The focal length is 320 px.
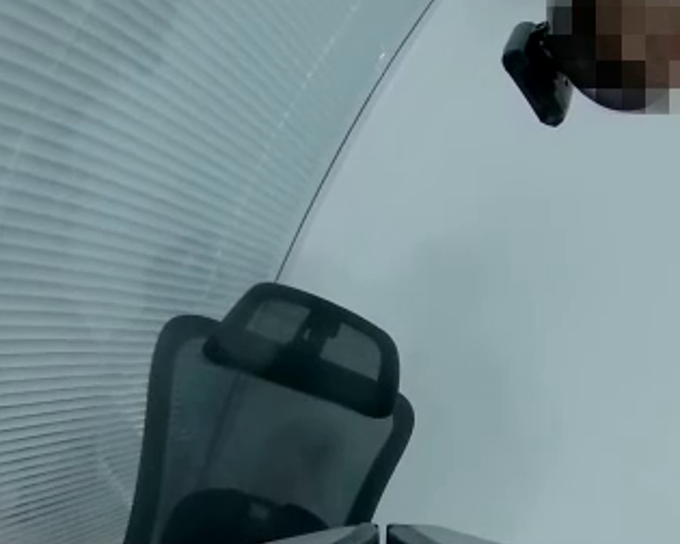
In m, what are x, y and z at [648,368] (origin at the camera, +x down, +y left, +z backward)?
(0.173, -0.697, -0.527)

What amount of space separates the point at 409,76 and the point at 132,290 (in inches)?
31.50

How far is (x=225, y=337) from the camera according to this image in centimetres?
53.3

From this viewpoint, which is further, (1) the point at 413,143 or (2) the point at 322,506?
(1) the point at 413,143

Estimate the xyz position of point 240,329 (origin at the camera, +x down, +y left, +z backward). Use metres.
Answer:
(0.092, 0.169, -0.542)

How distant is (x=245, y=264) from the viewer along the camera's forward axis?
2.329ft

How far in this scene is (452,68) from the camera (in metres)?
0.842

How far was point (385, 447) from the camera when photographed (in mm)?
595

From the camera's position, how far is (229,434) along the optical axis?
0.518m

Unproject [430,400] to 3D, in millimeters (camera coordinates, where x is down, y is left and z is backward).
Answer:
(286, -205, -675)

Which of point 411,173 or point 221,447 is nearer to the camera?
point 221,447

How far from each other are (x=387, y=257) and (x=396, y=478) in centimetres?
52.9

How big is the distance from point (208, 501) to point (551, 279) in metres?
0.846

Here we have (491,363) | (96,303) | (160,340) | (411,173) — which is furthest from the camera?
(411,173)

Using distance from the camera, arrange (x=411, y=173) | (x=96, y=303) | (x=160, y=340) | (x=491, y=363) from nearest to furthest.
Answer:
(x=96, y=303), (x=160, y=340), (x=491, y=363), (x=411, y=173)

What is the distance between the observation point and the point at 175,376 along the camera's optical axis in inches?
20.75

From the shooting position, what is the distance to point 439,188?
0.773 m

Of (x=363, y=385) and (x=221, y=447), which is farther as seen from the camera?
(x=363, y=385)

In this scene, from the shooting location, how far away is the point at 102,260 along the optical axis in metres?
0.463

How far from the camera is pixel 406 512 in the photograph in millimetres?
627

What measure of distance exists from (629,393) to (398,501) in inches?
24.16

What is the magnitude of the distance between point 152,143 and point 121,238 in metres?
0.147

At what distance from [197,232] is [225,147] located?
153mm
